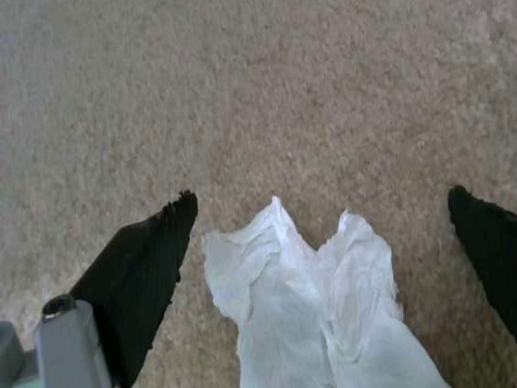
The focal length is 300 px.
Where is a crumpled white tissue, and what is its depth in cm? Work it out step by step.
Pixel: (317, 309)
Opposite edges: (238, 334), (397, 286)
Span in the image = √((397 − 238)² + (334 − 286)²) = 166 px
Physical span ≈ 6.7 cm
Depth = focal length × physical span ÷ span in the image = 300 × 6.7 ÷ 166 = 12.1 cm
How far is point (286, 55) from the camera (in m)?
0.160
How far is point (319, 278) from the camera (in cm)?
12.1
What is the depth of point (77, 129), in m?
0.200
